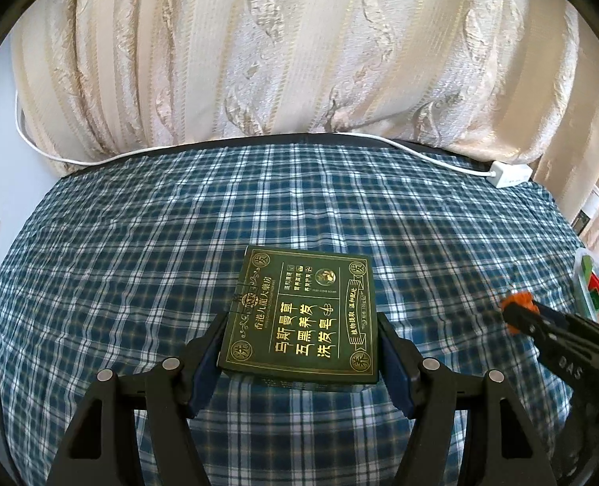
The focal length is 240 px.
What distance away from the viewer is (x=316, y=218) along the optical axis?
246 millimetres

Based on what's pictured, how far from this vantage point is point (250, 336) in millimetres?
92

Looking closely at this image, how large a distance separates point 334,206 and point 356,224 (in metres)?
0.033

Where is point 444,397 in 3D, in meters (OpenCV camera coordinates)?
(0.045, 0.047, 0.054)

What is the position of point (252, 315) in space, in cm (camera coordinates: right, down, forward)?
(-2.0, 3.1, 9.9)

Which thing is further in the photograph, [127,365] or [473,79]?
[473,79]

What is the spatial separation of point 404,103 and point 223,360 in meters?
0.411

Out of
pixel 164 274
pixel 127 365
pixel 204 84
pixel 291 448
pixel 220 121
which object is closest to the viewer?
pixel 291 448

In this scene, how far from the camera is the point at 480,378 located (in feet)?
0.198

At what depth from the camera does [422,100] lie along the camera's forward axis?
30.0 cm

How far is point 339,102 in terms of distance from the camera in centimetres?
34.8

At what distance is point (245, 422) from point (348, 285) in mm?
105

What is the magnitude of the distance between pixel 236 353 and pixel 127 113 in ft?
1.491

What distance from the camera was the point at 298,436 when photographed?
0.369 ft

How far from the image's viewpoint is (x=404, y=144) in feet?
1.279

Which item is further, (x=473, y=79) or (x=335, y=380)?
(x=473, y=79)

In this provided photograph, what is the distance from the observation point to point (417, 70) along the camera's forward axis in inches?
10.47

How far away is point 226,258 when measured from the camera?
0.209 m

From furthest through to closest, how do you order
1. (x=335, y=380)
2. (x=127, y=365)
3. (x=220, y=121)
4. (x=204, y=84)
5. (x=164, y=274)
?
(x=220, y=121), (x=204, y=84), (x=164, y=274), (x=127, y=365), (x=335, y=380)

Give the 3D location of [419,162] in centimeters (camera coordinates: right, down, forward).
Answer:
(20.1, -13.7, 35.9)

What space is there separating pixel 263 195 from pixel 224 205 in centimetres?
4.6

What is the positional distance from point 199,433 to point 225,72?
427 millimetres
